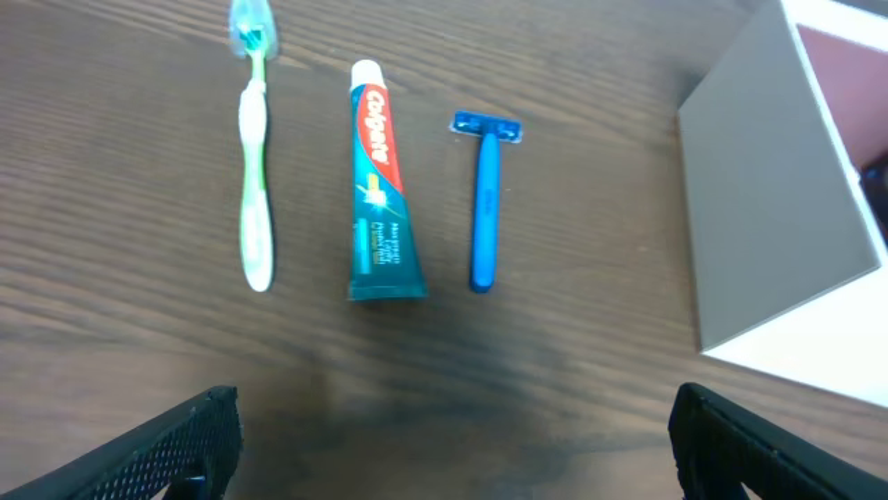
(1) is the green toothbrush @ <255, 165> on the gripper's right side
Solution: no
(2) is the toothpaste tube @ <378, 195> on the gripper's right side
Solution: no
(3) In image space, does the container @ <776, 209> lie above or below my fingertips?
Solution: above
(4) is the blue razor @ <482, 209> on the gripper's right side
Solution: yes
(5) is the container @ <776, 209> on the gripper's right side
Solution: yes
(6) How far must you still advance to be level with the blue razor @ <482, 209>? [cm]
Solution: about 14.6 cm
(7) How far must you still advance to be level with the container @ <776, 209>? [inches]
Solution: about 4.5 in
